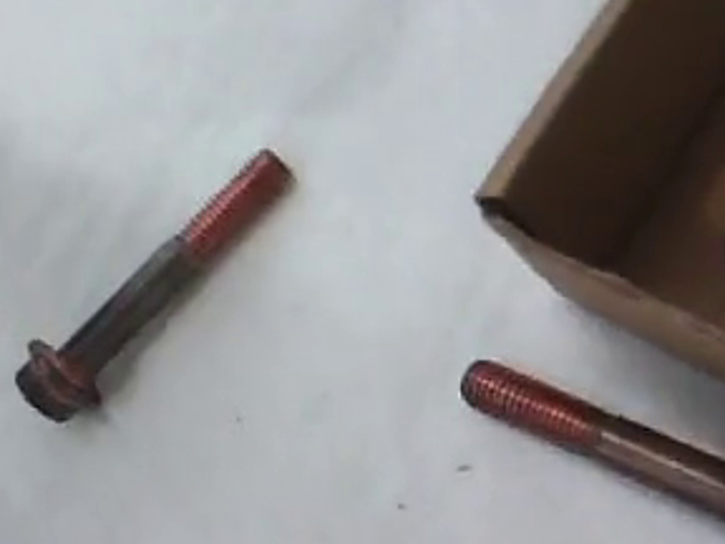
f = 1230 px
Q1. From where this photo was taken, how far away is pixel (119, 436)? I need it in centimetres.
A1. About 24.9 centimetres

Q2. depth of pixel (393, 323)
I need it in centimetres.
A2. About 23.3 centimetres

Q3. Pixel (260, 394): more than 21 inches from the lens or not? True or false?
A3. False

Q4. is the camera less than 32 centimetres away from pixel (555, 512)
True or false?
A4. True

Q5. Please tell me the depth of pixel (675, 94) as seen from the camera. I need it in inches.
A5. About 8.3 inches

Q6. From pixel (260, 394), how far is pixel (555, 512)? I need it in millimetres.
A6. About 63 millimetres

